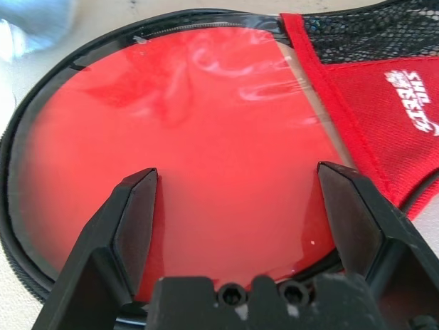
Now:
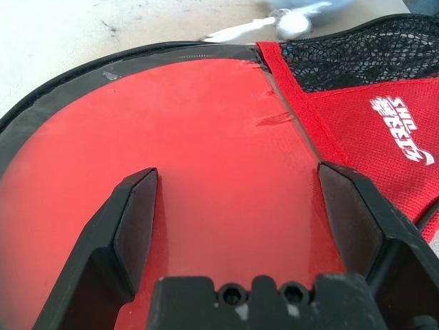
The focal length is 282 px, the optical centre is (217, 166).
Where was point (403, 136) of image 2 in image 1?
[415, 108]
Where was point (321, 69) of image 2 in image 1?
[341, 42]
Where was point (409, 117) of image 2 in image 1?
[423, 91]
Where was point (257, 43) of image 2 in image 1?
[280, 15]
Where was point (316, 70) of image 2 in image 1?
[336, 43]
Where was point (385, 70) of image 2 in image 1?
[406, 46]
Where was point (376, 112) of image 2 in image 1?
[390, 84]
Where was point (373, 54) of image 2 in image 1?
[396, 30]
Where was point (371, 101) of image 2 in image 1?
[387, 74]
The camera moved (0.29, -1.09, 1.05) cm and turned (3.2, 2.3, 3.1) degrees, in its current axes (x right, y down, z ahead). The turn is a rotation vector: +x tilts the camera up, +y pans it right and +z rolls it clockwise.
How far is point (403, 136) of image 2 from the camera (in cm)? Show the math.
In image 1: (415, 108)
Lens distortion: small
Without the rotation = (415, 108) rotated by (-3.2, -2.3, -3.1) degrees = (394, 116)
Shift in y = 116 - 136 = -20 px
Pixels from centre = 116 - 166 = -50 px
Depth = (focal length * move down - pixels from centre * move ahead) / shift = (282 * (-1.09) - (-50) * 1.05) / (-20) = (-307.38 - (-52.5)) / (-20) = -254.88 / (-20) = 12.7 cm
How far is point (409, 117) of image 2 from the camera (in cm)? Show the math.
In image 1: (423, 91)
Lens distortion: small
Without the rotation = (423, 91) rotated by (-3.2, -2.3, -3.1) degrees = (400, 99)
Shift in y = 99 - 117 = -18 px
Pixels from centre = 99 - 166 = -67 px
Depth = (focal length * move down - pixels from centre * move ahead) / shift = (282 * (-1.09) - (-67) * 1.05) / (-18) = (-307.38 - (-70.35)) / (-18) = -237.03 / (-18) = 13.2 cm
